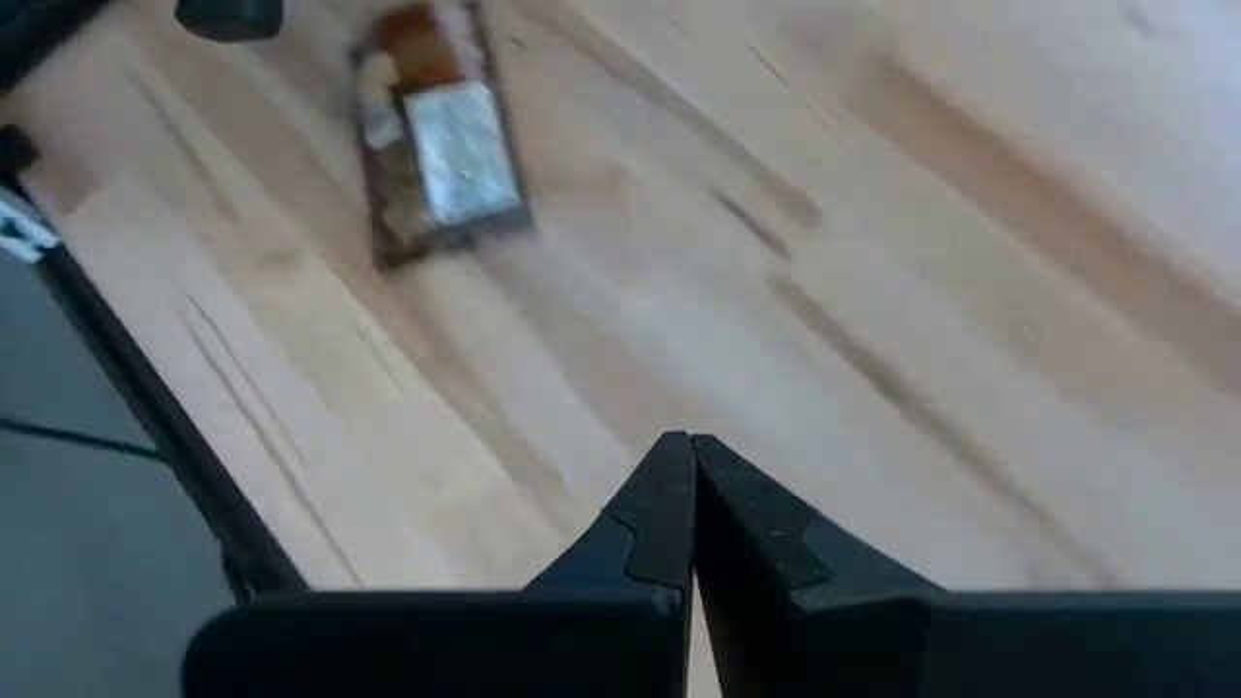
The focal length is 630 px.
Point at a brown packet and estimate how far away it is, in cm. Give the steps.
Position in the image: (446, 187)
Edges: (359, 146), (506, 111)
Apparent span = sqrt((506 - 359)^2 + (146 - 111)^2) = 151 px
Actual span: about 7.8 cm
Distance from the camera = focal length * actual span / apparent span = 630 * 7.8 / 151 = 32.5 cm
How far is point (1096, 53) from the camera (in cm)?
27.1
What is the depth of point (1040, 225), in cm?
25.8
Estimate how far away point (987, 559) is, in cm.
23.4
